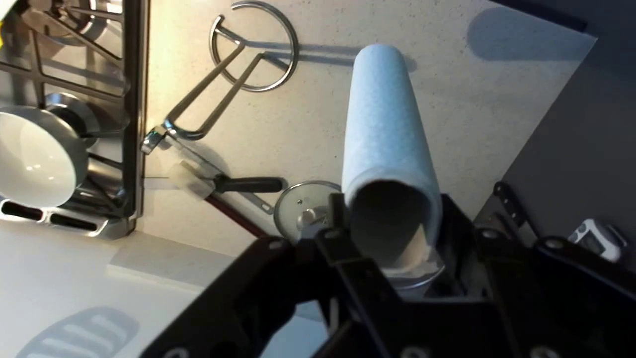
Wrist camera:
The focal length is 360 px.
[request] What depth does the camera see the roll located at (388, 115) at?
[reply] about 7.4 inches
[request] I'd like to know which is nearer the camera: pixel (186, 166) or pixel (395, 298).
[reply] pixel (395, 298)
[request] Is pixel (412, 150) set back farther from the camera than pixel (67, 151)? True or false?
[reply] false
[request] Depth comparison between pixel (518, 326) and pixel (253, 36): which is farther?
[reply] pixel (253, 36)
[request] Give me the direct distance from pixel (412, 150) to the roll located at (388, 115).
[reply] about 1.3 inches
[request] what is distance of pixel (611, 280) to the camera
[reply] about 4.0 inches
